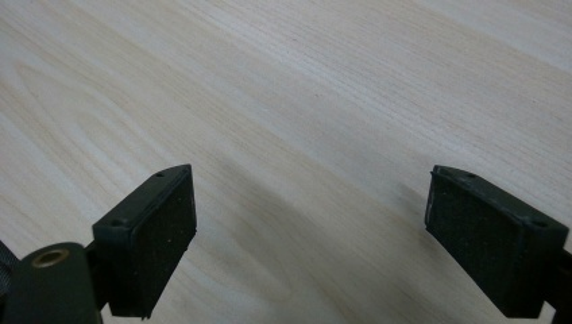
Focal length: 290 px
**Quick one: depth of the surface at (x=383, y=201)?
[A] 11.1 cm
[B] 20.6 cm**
A

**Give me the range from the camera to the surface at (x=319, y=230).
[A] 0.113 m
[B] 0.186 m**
A

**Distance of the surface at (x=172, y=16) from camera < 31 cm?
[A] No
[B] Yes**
B

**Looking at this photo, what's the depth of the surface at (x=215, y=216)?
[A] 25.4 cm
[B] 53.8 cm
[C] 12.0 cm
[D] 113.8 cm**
C

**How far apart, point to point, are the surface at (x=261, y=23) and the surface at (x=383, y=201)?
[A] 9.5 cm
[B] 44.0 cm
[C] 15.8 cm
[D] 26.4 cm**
A

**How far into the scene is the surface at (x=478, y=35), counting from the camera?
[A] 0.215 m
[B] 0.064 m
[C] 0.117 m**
C

